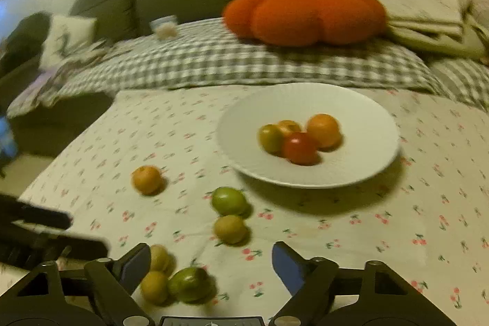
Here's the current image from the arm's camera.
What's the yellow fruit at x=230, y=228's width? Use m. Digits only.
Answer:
0.03
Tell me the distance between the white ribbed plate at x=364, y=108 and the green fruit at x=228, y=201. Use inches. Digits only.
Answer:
8
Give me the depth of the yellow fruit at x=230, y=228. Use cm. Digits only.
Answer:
22
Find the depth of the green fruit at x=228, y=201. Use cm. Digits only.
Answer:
24
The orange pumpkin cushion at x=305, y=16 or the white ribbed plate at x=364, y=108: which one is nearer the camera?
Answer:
white ribbed plate
